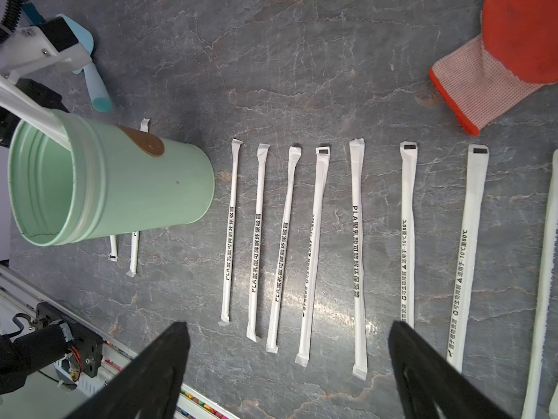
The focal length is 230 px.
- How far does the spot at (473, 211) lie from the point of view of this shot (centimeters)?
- I'd say 20.2cm.
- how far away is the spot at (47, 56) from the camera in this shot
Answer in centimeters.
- I'd estimate 26.3cm.
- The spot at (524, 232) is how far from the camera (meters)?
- The camera is 0.191m from the spot at (524, 232).
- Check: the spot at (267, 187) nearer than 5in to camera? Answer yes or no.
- No.
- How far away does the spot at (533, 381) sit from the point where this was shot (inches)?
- 7.6in from the camera.
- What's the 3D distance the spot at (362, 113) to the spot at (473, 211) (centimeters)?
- My estimate is 13.2cm.
